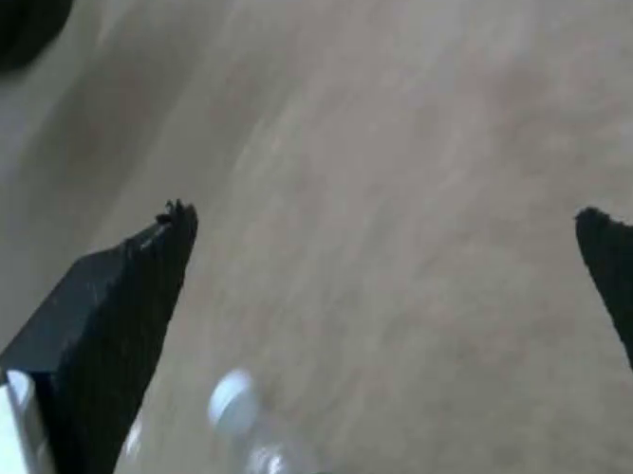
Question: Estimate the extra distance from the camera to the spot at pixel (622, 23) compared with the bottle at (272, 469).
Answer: 5.5 centimetres

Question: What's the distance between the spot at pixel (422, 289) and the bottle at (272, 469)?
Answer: 14.4 centimetres

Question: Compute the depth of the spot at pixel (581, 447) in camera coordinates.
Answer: 26.5 centimetres

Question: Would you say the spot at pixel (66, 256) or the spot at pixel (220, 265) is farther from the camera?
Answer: The spot at pixel (66, 256)

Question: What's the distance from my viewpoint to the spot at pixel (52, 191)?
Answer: 55.0 centimetres

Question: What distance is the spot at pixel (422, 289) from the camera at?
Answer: 34.3 centimetres

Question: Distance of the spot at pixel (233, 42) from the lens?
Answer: 56.0 centimetres

